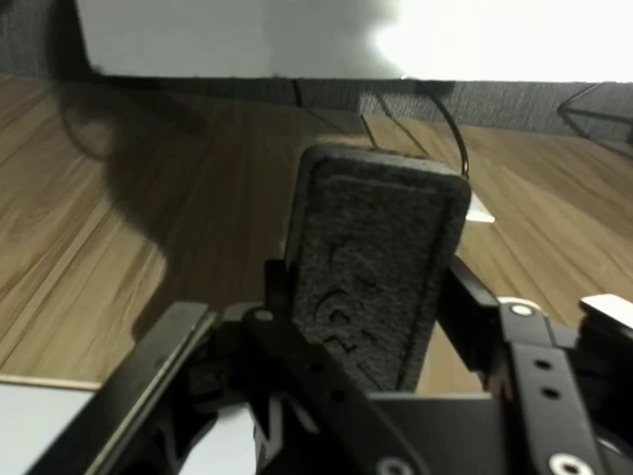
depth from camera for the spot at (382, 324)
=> Around 16.3 cm.
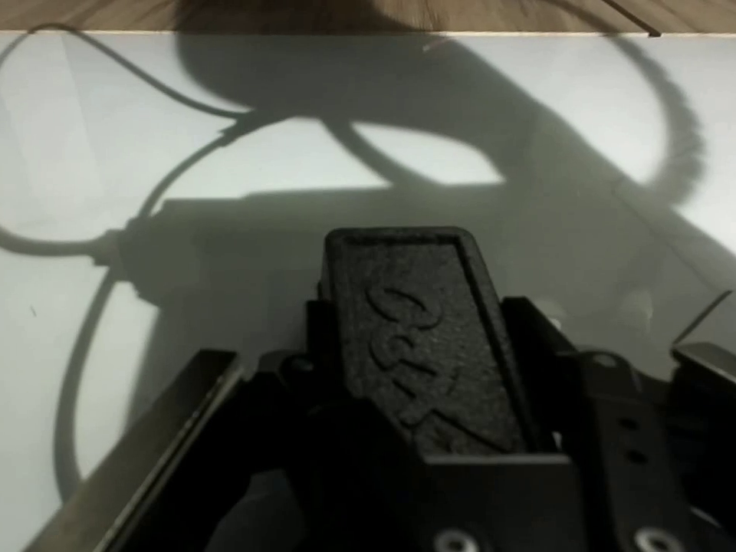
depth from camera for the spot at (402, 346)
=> Around 14.7 cm.
